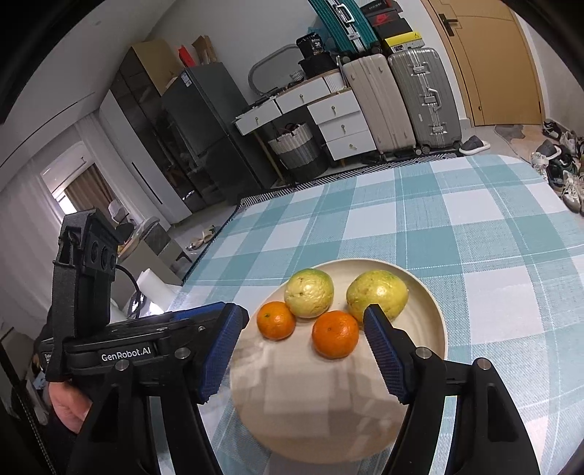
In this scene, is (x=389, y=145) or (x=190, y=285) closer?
(x=190, y=285)

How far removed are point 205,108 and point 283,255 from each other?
1.83 m

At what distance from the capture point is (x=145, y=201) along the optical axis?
2664 millimetres

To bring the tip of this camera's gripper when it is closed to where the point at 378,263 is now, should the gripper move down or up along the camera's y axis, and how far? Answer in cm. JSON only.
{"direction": "up", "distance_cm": 2.6}

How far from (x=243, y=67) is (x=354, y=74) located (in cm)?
118.7

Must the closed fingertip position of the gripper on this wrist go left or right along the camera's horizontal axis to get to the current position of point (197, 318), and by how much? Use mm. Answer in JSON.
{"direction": "left", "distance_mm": 75}

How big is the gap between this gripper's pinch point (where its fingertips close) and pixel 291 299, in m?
0.08

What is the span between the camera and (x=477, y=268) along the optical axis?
0.564ft

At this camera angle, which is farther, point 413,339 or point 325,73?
point 325,73

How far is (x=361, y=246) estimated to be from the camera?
0.28 m

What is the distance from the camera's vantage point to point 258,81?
157.6 centimetres

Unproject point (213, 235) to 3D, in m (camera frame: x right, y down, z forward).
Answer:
(-0.770, -0.150, 1.830)

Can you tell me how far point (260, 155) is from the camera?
187.1cm

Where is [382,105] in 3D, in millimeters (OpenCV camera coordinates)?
(516, -946, 1150)

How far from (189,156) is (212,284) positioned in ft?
7.38

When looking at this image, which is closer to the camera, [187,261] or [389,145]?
[389,145]

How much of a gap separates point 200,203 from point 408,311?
2.81 meters

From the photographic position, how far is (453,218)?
232 millimetres

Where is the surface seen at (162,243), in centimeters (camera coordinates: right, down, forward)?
(-107.4, -7.2, 148.7)

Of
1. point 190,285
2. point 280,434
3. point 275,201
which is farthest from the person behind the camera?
point 275,201

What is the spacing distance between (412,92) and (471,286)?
142.3cm

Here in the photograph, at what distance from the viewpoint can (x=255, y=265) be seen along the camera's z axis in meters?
0.36

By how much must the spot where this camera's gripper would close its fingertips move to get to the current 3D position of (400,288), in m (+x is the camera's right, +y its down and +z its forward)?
(0.074, -0.009, 0.031)

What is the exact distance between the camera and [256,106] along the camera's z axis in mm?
1409

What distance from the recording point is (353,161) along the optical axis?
5.191 feet

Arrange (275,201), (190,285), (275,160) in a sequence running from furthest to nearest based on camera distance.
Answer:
1. (275,160)
2. (275,201)
3. (190,285)

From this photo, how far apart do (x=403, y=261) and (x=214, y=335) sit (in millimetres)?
207
